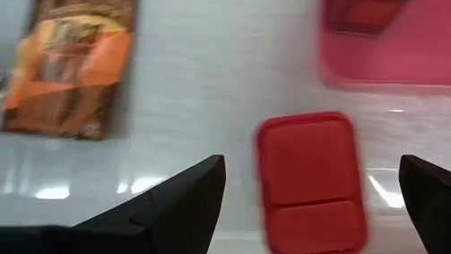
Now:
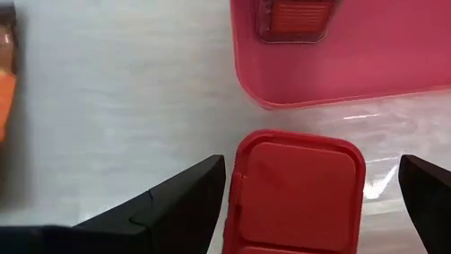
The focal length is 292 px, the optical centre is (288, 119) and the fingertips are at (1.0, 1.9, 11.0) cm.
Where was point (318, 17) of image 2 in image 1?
[386, 14]
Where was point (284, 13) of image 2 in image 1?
[360, 7]
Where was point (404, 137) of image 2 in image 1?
[443, 132]
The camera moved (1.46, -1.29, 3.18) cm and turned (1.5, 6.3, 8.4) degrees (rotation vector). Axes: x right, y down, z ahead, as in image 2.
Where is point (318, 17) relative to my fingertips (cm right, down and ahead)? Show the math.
In image 1: (386, 14)
Lens distortion: small
Corrected for the turn = (386, 14) rotated by (-1.5, -6.3, -8.4) degrees = (336, 15)
Shift in x = 336 - 318 = 18 px
Pixels from centre = 336 - 288 = 48 px
Depth = (focal length · move right - pixels from centre · move ahead) / shift = (292 · 1.46 - 48 · 3.18) / 18 = (426.32 - 152.64) / 18 = 273.68 / 18 = 15.2 cm
Right of the camera = (x - centre x) · depth / focal length = (318 - 288) · 15.2 / 292 = 1.6 cm
Down from the camera = (y - centre y) · depth / focal length = (17 - 119) · 15.2 / 292 = -5.3 cm
Offset = (right, down, depth) - fingertips = (1.6, -5.3, 15.2) - (1.0, 1.9, 11.0) = (0.6, -7.2, 4.2) cm
Between the fingers? no
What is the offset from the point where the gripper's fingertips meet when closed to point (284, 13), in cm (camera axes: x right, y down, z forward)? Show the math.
In image 1: (360, 7)
Lens distortion: small
Corrected for the turn = (360, 7) rotated by (-1.5, -6.3, -8.4) degrees = (310, 11)
Shift in x = 310 - 284 = 26 px
Pixels from centre = 310 - 288 = 22 px
Depth = (focal length · move right - pixels from centre · move ahead) / shift = (292 · 1.46 - 22 · 3.18) / 26 = (426.32 - 69.96) / 26 = 356.36 / 26 = 13.7 cm
Right of the camera = (x - centre x) · depth / focal length = (284 - 288) · 13.7 / 292 = -0.2 cm
Down from the camera = (y - centre y) · depth / focal length = (13 - 119) · 13.7 / 292 = -5.0 cm
Offset = (right, down, depth) - fingertips = (-0.2, -5.0, 13.7) - (1.0, 1.9, 11.0) = (-1.2, -6.9, 2.7) cm
Between the fingers? no
